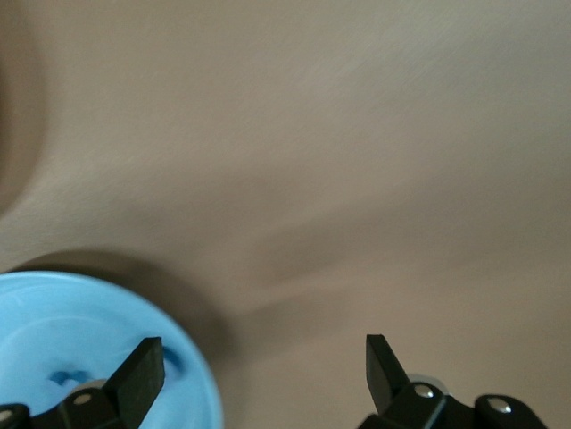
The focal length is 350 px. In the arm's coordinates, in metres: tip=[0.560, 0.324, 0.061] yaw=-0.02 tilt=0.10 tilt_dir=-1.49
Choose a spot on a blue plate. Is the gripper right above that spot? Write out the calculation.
Blue plate: at (70, 326)
Spot straight below the gripper: (268, 286)
Error right in the image ≈ -0.129 m
Error up in the image ≈ -0.023 m
Image right, in the arm's axes = (cos(yaw), sin(yaw)) = (cos(-0.02), sin(-0.02)) = (1.000, -0.020)
Image up, in the arm's axes = (-sin(yaw), cos(yaw)) = (0.020, 1.000)
Move = error right * image right + error up * image up = -0.129 * (1.000, -0.020) + (-0.023) * (0.020, 1.000) = (-0.129, -0.020) m
New position = tip + move = (0.560, 0.324) + (-0.129, -0.020) = (0.431, 0.304) m
Length of the move = sqrt((-0.129)^2 + (-0.020)^2) = 0.131 m
Lined up (within 0.02 m)? 0.131 >= 0.02, so no
